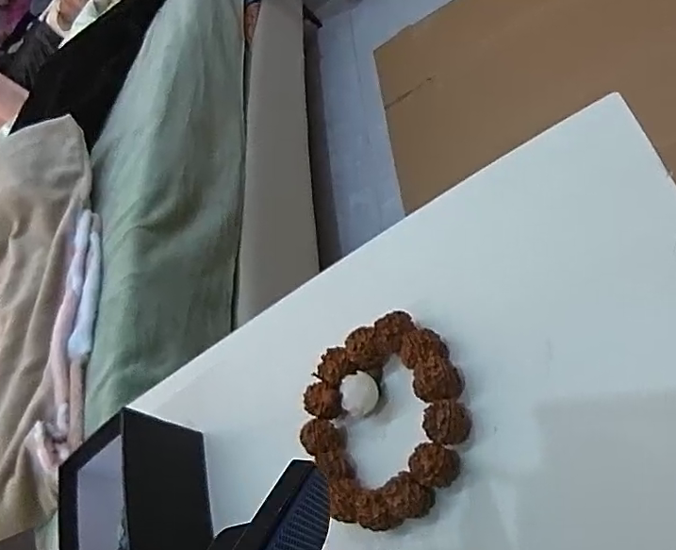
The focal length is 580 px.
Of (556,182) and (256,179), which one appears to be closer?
(556,182)

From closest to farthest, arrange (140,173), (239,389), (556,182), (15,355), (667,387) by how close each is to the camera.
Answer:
(667,387) < (556,182) < (239,389) < (15,355) < (140,173)

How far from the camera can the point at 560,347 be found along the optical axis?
20.8 cm

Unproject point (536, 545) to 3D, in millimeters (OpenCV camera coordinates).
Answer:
(67, 97, 182)

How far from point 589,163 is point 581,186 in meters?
0.012

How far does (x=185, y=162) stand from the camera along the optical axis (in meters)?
0.759

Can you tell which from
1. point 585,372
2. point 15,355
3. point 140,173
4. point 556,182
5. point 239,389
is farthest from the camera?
point 140,173

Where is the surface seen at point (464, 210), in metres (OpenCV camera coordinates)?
(0.060, -0.031, 0.273)

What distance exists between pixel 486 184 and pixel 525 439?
0.410 feet

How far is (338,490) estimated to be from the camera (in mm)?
240

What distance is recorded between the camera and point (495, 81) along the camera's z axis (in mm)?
979

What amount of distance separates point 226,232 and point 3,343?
12.54 inches

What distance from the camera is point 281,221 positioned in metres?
0.876

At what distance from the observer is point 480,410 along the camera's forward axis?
0.223m

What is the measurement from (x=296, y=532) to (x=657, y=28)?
964 mm

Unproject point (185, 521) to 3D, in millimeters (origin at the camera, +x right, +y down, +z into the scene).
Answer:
(-93, 133, 301)

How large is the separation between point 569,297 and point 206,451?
0.238 metres

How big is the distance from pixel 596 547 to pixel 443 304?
128 millimetres

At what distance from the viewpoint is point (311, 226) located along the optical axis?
948mm

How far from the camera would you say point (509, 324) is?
0.230 meters

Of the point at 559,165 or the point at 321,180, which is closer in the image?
the point at 559,165

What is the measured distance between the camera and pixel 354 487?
9.41 inches
